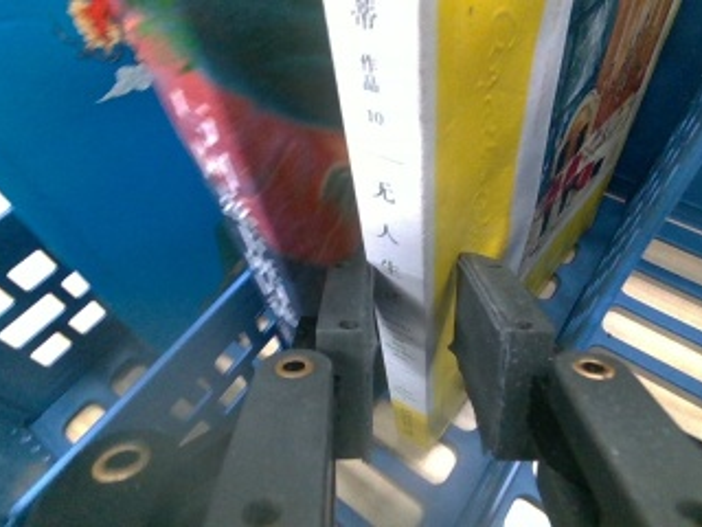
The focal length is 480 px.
Query: Ranking the surface at (358, 503) and the red-covered book near (259, 165) by distance from the camera, which comes out farther? Tell me briefly.
Result: It would be the surface at (358, 503).
Query: distance from camera to the surface at (73, 71)? Tell me briefly.
Result: Looks like 12.0 cm.
Query: How far are the surface at (492, 49) and the red-covered book near (259, 165) from each other? Tell me briefly.
Result: About 4.6 cm apart.
